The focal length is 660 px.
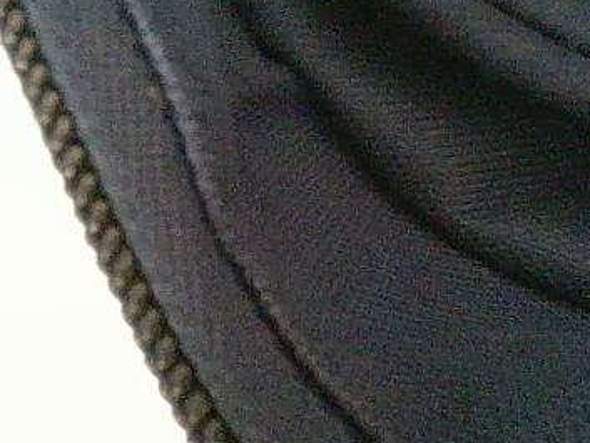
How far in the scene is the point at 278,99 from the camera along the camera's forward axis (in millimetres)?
144

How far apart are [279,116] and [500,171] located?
49 millimetres

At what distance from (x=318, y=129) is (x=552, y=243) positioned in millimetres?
56

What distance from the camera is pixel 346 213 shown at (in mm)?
137

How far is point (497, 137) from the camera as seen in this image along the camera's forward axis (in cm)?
13.9

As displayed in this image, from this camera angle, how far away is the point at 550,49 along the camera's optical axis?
13.3cm

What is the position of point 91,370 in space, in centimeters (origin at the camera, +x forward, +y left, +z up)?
(18.2, 5.7, -4.2)

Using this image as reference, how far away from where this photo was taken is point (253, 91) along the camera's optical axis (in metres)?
0.143

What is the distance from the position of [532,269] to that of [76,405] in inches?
5.11

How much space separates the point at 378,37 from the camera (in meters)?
0.144

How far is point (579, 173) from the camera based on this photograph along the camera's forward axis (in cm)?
13.6

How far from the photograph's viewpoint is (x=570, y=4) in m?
0.132

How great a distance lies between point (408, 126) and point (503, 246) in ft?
0.107

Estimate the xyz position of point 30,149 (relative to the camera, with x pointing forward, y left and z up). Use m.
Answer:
(0.175, 0.071, 0.019)

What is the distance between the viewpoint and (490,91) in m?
0.138

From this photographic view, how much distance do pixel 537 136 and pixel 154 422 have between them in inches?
4.84

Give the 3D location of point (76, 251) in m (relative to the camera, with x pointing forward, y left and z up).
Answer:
(0.177, 0.059, -0.008)
